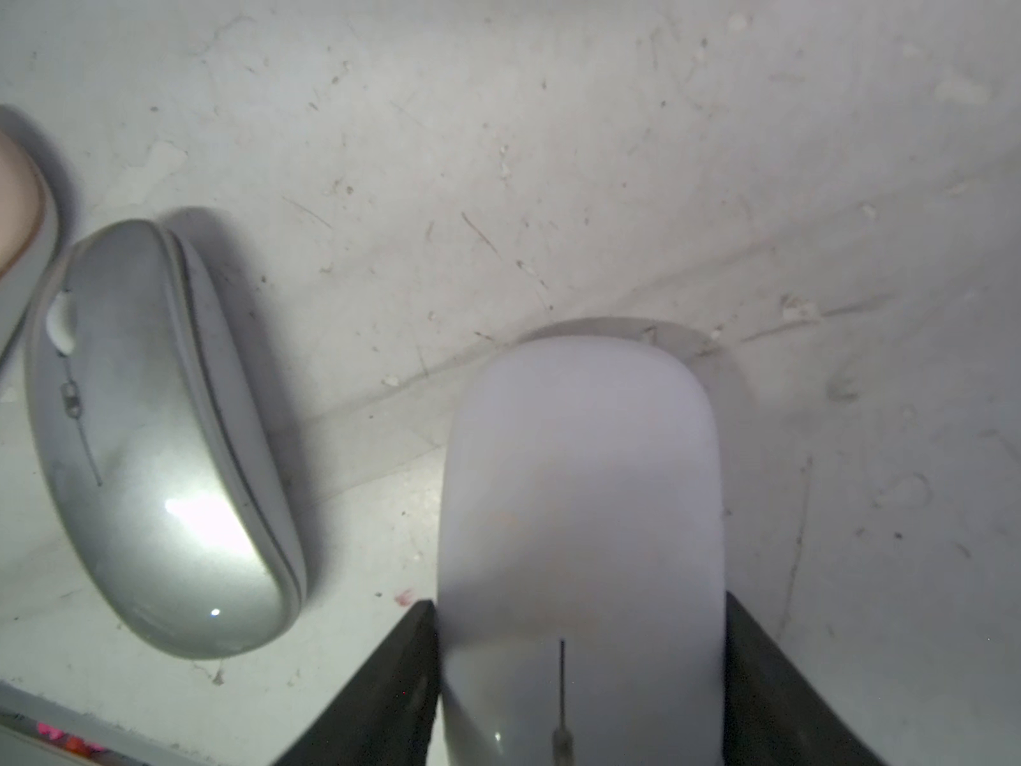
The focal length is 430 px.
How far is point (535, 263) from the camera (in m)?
0.10
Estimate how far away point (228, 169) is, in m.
0.12
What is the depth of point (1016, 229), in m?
0.08
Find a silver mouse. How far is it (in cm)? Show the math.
Location: (156, 438)
Edges: (80, 242), (225, 658)
Apparent size = √((225 − 80)² + (658 − 242)²) = 441 px
Real size ≈ 10.3 cm
Distance = focal length × real size ÷ apparent size = 430 × 10.3 ÷ 441 = 10.0 cm
